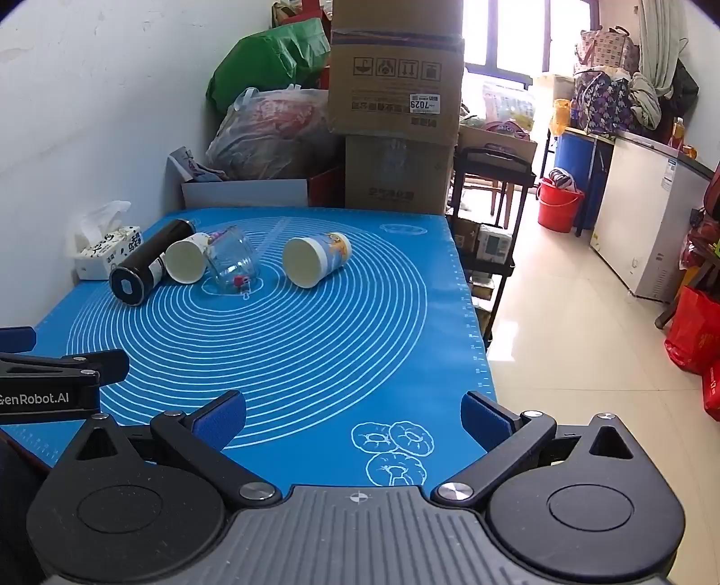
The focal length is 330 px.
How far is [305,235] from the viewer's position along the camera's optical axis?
1.987ft

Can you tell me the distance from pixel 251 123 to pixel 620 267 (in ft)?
6.48

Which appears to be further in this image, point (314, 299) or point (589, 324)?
point (589, 324)

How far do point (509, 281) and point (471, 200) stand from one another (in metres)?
0.85

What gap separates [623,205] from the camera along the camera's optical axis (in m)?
1.47

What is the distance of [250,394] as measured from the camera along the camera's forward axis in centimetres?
30.5

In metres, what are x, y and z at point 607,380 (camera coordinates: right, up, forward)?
(0.876, -0.232, 0.937)

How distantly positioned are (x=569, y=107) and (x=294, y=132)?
2219 mm

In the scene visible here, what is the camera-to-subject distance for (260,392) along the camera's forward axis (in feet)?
1.01

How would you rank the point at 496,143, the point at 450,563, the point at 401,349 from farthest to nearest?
the point at 496,143
the point at 401,349
the point at 450,563

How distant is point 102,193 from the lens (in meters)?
0.51

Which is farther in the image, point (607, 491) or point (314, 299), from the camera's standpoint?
point (314, 299)

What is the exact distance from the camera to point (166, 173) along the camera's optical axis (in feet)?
2.33

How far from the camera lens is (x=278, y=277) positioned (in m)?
0.48

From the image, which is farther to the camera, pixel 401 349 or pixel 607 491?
pixel 401 349

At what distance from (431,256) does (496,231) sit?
35.9 cm

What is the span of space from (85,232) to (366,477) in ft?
2.04

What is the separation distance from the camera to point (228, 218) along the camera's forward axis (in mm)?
695

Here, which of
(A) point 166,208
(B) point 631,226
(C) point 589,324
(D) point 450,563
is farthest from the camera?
(B) point 631,226

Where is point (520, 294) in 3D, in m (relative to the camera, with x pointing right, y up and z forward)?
(0.706, 0.092, 1.358)

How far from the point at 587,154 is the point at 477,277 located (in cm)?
173.4

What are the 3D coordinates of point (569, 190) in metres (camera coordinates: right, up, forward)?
(1.447, 0.861, 1.881)

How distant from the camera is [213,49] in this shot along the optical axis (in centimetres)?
72.4
